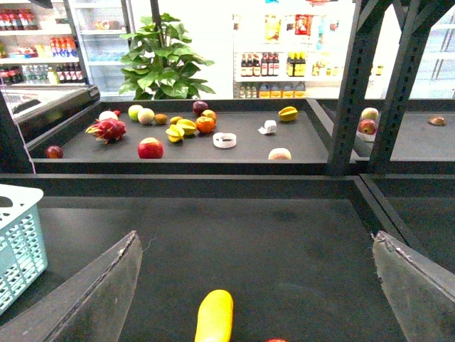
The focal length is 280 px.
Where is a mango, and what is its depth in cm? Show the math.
Pixel: (215, 316)
Opposite edges: (198, 314), (232, 317)
Span in the image = sqrt((232 - 198)^2 + (317 - 314)^2) = 34 px
Actual span: about 6.1 cm
Distance from the camera = focal length * actual span / span in the image = 280 * 6.1 / 34 = 50.2 cm
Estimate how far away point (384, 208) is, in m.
0.699
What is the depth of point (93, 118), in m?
1.467
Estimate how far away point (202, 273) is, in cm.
61.8
